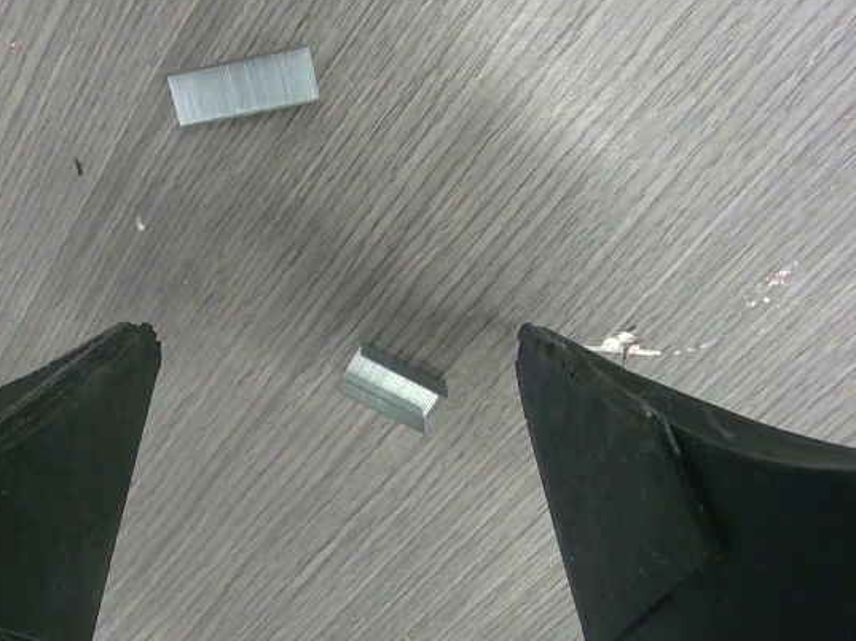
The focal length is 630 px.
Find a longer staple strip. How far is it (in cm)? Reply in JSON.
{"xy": [262, 83], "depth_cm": 14.3}
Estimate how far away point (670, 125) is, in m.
0.140
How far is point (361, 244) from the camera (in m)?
0.155
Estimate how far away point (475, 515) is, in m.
0.179
